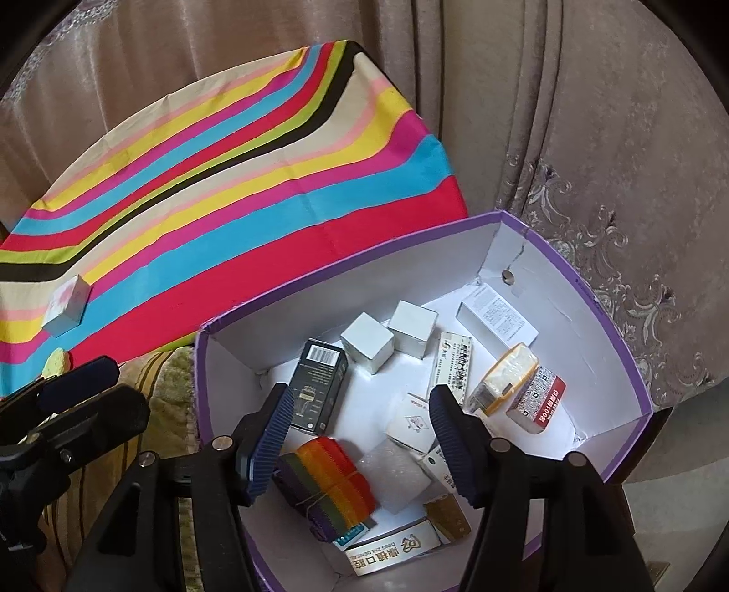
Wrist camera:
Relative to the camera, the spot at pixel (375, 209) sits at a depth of 26.0 cm.
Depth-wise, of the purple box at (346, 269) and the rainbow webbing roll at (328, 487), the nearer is the rainbow webbing roll.
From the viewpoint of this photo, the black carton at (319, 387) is 24.0 cm away.
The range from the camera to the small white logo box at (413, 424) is 21.4 cm.
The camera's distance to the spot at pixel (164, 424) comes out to 13.8 cm.
